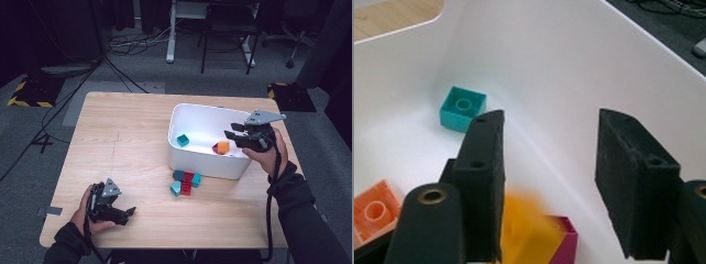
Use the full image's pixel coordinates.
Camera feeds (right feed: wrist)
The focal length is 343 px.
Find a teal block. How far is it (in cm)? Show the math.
Location: (461, 107)
Endpoints: (456, 131), (468, 90)
Span in the image = sqrt((468 - 456)^2 + (131 - 90)^2) = 43 px
Real span ≈ 3.7 cm
Distance = focal length * real span / span in the image = 343 * 3.7 / 43 = 29.5 cm
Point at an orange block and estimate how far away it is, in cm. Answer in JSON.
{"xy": [372, 209], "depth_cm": 22.2}
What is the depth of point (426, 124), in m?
0.297
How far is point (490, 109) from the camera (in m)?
0.315
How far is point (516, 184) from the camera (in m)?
0.275
